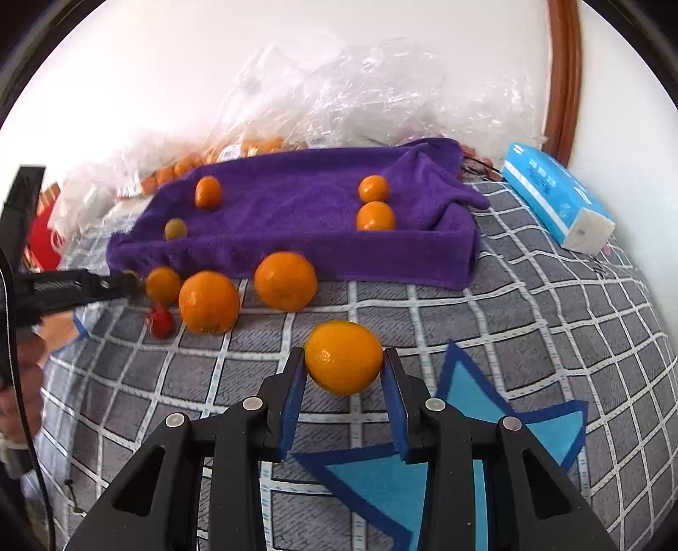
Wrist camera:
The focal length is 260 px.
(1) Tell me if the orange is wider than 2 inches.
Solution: no
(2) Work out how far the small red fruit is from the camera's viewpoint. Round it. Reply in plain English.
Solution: The small red fruit sits about 6 inches away.
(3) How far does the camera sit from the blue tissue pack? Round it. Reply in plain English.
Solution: Estimated at 8 inches.
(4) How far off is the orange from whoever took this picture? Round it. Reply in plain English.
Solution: About 4 inches.
